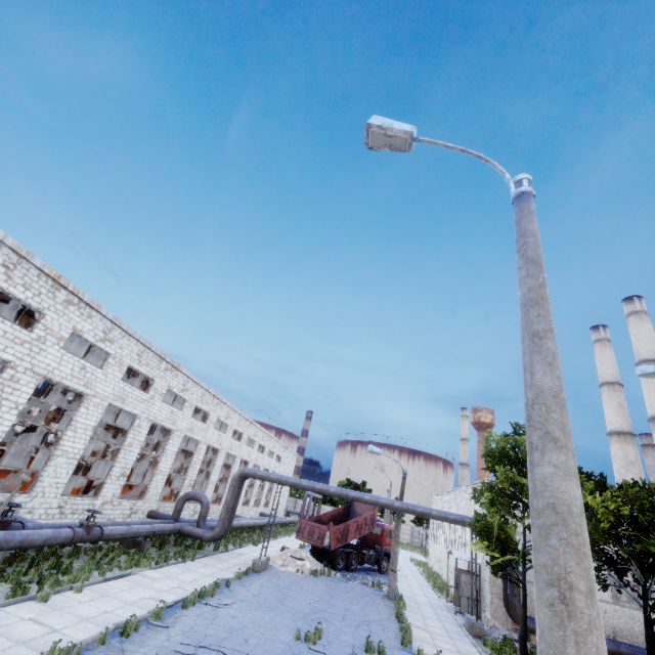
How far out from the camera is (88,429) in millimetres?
18688

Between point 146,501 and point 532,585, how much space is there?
2579 centimetres

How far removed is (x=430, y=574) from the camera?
32250 mm

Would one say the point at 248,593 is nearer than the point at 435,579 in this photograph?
Yes

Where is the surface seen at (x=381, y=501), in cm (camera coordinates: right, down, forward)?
(331, 1076, 2019)

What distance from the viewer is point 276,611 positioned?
1382 centimetres

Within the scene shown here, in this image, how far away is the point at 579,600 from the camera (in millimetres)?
2338

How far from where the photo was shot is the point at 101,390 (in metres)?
19.2

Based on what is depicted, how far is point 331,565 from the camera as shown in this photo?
24828 mm

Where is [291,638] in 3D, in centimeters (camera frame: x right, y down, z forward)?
(-129, 1100, 1159)

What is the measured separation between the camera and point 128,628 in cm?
925

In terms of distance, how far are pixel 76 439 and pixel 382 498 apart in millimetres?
17935

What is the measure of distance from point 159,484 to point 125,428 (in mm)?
6600

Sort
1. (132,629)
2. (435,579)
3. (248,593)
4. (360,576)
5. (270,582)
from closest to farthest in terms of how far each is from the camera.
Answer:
(132,629), (248,593), (270,582), (360,576), (435,579)

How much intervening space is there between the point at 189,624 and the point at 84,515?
12709 mm

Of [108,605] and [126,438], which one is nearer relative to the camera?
[108,605]

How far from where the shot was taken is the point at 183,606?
11.9m

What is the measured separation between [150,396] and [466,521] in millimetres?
21998

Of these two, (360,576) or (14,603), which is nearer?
(14,603)

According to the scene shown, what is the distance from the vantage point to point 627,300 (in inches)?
1548

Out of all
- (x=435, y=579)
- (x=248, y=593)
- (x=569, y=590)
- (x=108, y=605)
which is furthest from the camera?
(x=435, y=579)

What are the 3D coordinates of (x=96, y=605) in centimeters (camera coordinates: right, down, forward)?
(-750, 903, 1065)

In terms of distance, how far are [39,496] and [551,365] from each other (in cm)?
2274
